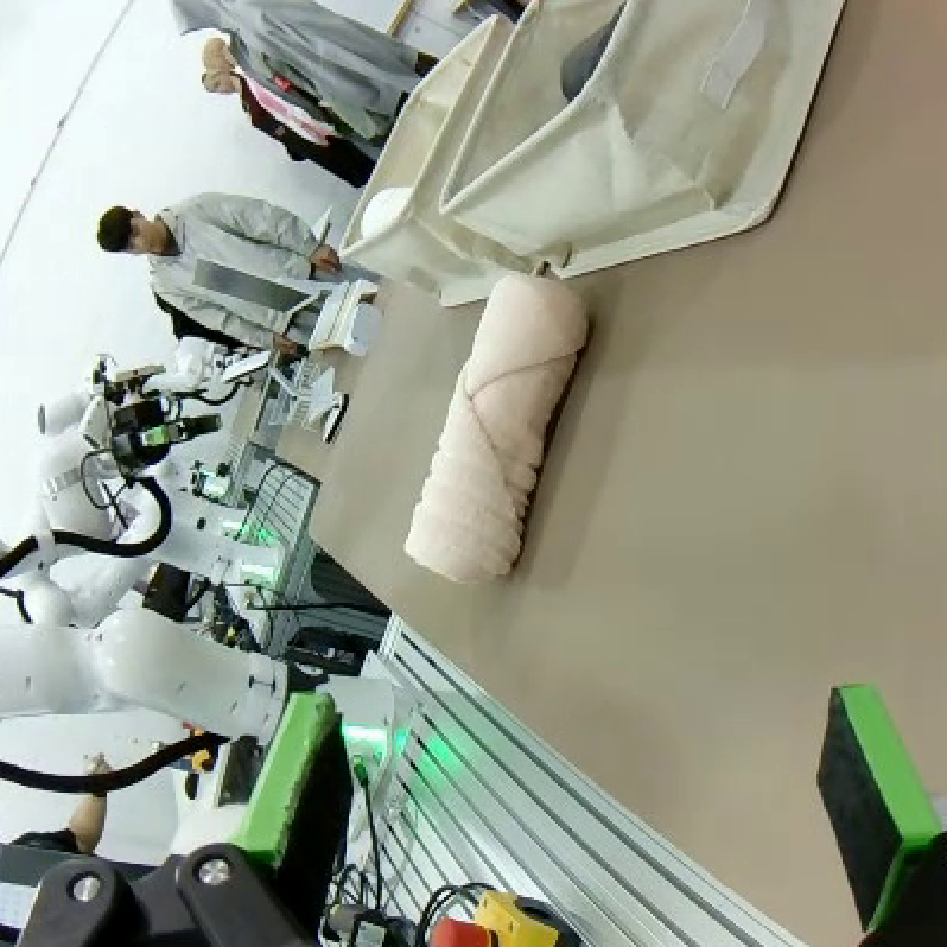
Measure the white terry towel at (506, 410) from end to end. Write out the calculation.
Actual size ≈ 21.3 cm
Edge pixels: (450, 579), (550, 281)
Size in the image = √((550 − 450)² + (579 − 281)²) = 314 px
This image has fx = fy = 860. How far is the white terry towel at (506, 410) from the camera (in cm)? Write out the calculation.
Depth = focal length × actual size ÷ size in the image = 860 × 21.3 ÷ 314 = 58.3 cm
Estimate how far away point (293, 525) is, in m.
2.154
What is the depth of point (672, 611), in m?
0.429
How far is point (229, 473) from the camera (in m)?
4.106
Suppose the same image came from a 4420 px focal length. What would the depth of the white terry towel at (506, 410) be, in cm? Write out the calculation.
Depth = focal length × actual size ÷ size in the image = 4420 × 21.3 ÷ 314 = 299.8 cm
